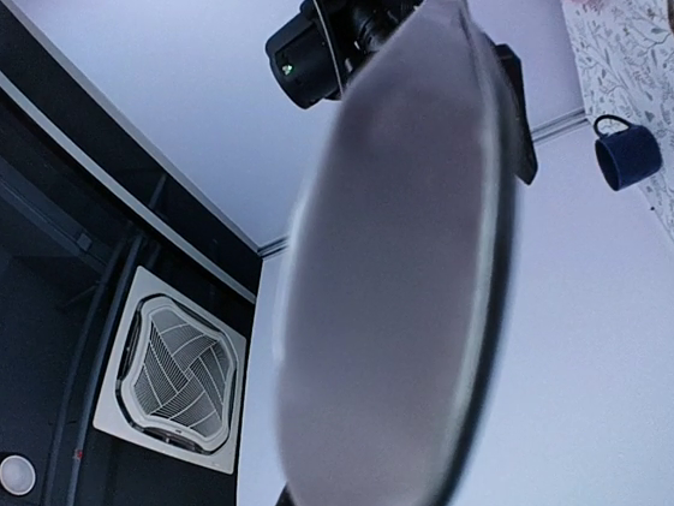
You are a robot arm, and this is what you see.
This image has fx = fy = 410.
The camera's distance to the spot at (77, 335) is greater than its distance to the spot at (395, 13) by 162cm.
In terms of distance to the camera, between the spot at (594, 438) and the spot at (275, 112) the larger belongs to the spot at (275, 112).
Looking at the spot at (60, 182) and the spot at (302, 85), the camera sits closer to the spot at (302, 85).
Along the camera's viewing axis, the spot at (23, 34) is 169cm out.
The spot at (594, 438) and the spot at (60, 182) sit about 263cm from each other.
Going straight from the spot at (275, 112) to the spot at (395, 13) covers 63cm.
